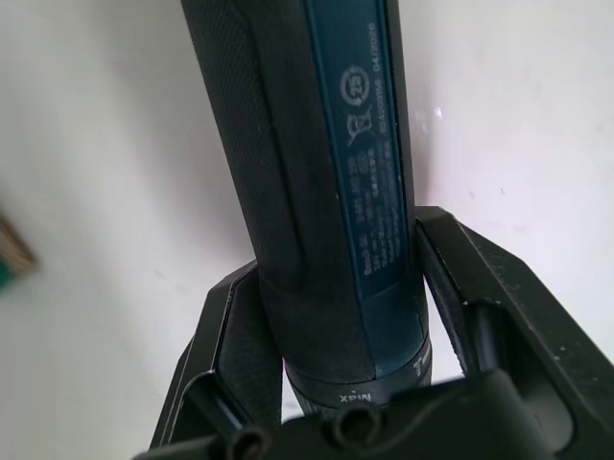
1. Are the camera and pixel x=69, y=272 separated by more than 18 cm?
no
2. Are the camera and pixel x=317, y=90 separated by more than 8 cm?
no
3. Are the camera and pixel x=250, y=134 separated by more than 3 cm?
yes
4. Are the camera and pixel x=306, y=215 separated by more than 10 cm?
no
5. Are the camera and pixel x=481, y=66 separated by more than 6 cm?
yes
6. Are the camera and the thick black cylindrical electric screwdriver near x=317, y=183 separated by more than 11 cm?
no
